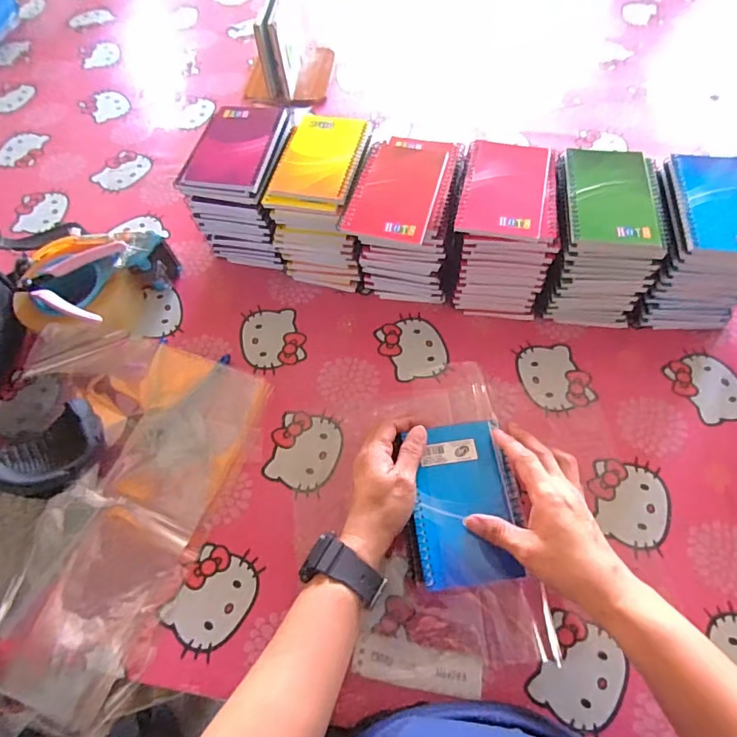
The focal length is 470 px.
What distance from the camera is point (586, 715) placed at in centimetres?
38.0

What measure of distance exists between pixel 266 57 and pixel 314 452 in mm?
596

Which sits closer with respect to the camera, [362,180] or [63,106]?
[362,180]

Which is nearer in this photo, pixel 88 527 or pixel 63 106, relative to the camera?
pixel 88 527

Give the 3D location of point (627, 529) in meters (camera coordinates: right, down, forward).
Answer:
(0.242, 0.150, 0.442)

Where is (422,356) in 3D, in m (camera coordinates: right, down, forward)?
(0.061, -0.013, 0.536)

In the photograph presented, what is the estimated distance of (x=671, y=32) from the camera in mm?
822

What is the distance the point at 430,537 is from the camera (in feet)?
1.284

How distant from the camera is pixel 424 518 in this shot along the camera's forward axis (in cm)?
39.8

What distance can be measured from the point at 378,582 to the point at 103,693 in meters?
0.249

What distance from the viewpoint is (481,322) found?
555mm

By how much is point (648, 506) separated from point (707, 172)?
0.341 m

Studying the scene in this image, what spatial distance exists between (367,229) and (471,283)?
0.134 metres

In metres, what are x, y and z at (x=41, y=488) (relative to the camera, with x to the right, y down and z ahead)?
(-0.313, 0.115, 0.461)

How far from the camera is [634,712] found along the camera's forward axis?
38.0cm

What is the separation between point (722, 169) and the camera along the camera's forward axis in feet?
1.565

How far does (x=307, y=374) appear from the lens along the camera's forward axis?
1.746 ft

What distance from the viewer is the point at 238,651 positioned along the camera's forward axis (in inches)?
16.17

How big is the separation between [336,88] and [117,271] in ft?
1.584

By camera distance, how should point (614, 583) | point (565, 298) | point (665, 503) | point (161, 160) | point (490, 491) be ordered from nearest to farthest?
point (614, 583) → point (490, 491) → point (665, 503) → point (565, 298) → point (161, 160)

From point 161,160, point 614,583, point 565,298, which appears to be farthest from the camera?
point 161,160

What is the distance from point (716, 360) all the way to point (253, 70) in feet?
2.644
